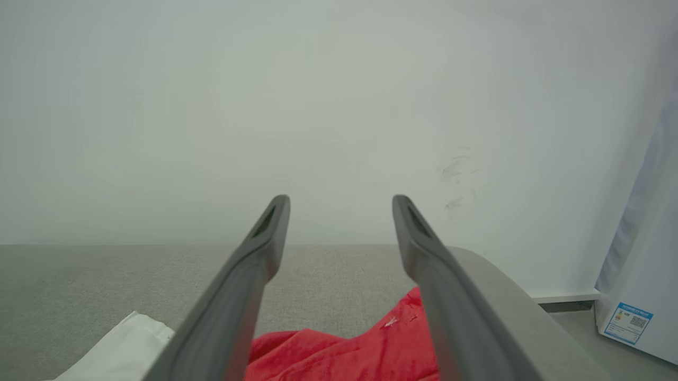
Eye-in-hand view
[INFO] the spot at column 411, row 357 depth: 259mm.
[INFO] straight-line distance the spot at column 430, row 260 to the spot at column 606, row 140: 860mm.
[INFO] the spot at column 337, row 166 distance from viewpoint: 620mm.
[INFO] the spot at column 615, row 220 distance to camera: 697mm.
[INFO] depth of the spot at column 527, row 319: 331mm.
